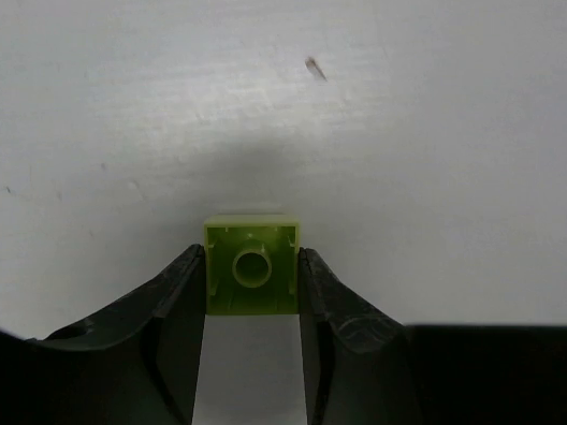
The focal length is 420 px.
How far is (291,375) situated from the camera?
0.174 metres

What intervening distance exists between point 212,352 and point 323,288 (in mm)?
86

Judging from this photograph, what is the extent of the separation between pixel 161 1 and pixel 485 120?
0.130 meters

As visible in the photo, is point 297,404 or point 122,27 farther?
point 297,404

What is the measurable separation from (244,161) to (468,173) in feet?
0.290

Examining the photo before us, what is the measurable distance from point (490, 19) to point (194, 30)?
0.364 feet

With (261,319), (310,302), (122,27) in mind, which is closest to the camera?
(310,302)

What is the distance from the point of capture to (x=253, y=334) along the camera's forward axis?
6.71 inches

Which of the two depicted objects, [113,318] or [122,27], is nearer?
[113,318]

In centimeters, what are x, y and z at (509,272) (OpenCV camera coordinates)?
(9.3, 2.5, 17.6)

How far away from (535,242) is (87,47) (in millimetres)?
190

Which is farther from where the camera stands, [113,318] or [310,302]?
[310,302]

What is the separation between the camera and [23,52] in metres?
0.147

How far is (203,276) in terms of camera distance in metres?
0.131

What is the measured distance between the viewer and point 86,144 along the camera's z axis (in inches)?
6.06

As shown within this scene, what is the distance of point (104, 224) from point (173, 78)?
61 mm

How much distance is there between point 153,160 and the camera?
15.7 cm

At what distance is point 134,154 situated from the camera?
15.6 centimetres

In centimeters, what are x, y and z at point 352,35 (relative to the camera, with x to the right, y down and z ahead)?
(2.6, -6.6, 15.6)

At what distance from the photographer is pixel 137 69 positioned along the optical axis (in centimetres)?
15.2

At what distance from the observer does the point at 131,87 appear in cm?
15.2

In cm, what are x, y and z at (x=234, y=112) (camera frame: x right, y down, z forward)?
(-1.8, -3.7, 15.7)

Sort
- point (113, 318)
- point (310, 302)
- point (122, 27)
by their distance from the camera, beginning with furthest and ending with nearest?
point (122, 27) > point (310, 302) > point (113, 318)
